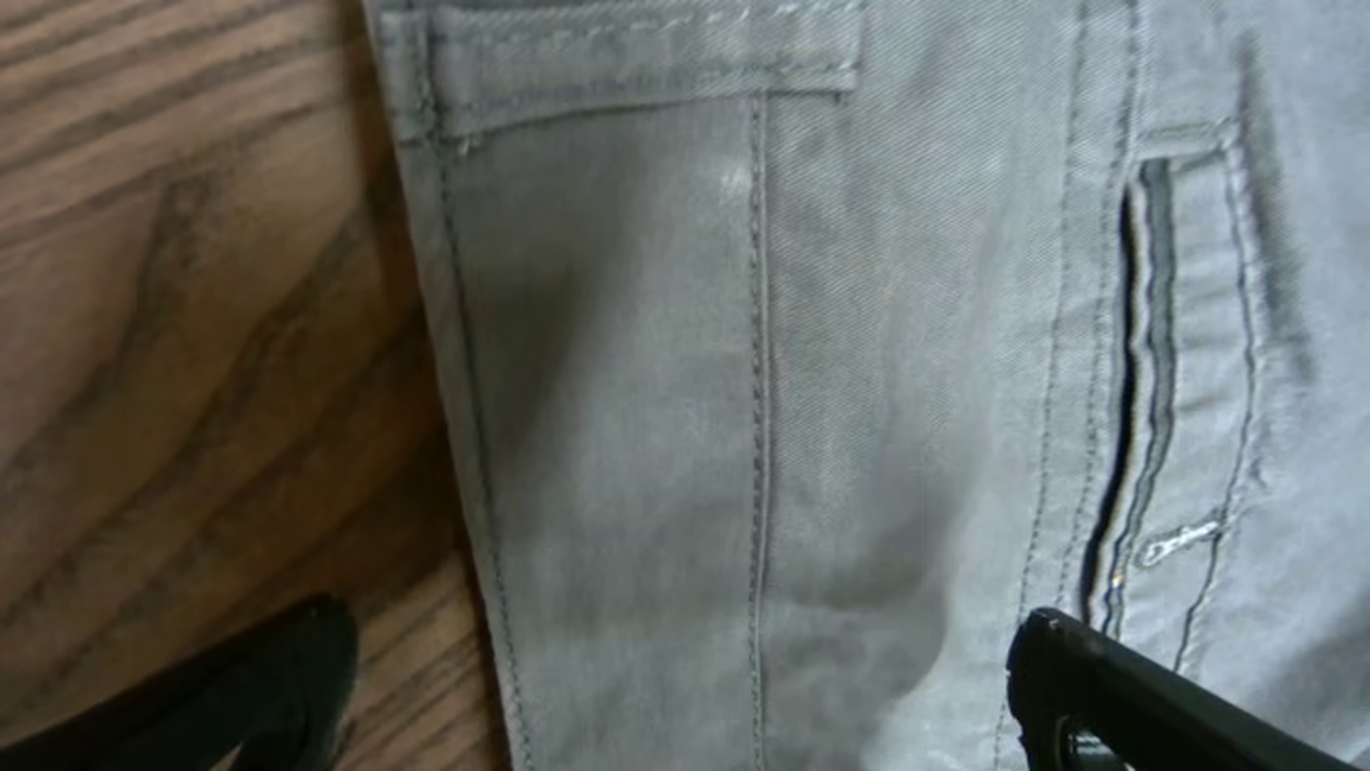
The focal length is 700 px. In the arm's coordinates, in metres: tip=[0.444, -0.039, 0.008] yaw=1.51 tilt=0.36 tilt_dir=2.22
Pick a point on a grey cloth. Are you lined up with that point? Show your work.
Grey cloth: pixel (895, 266)
Where the gripper would land: (651, 572)
Error right in the image ≈ 0.041 m
Error up in the image ≈ 0.049 m
Image right, in the arm's axes = (cos(yaw), sin(yaw)) = (cos(1.51), sin(1.51)) = (0.061, 0.998)
Image up, in the arm's axes = (-sin(yaw), cos(yaw)) = (-0.998, 0.061)
Move = error right × image right + error up × image up = 0.041 × (0.061, 0.998) + 0.049 × (-0.998, 0.061) = (-0.046, 0.044) m
Target = tip + move = (0.444, -0.039) + (-0.046, 0.044) = (0.398, 0.005) m
Distance to move = √((-0.046)² + 0.044²) = 0.064 m
Lined up (within 0.02 m)? 0.064 ≥ 0.02, so no
